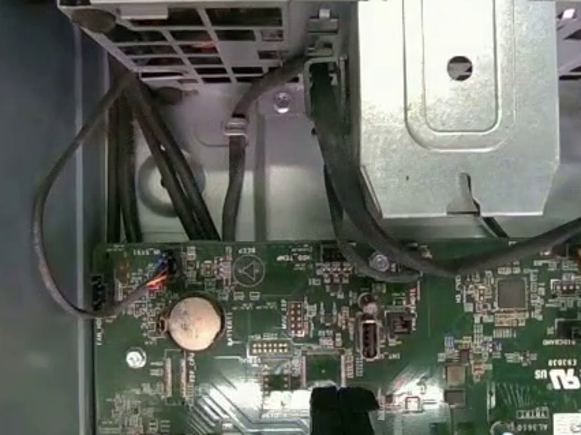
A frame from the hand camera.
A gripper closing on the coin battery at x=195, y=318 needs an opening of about 2.0 cm.
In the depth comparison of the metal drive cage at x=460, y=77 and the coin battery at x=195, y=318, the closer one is the metal drive cage.
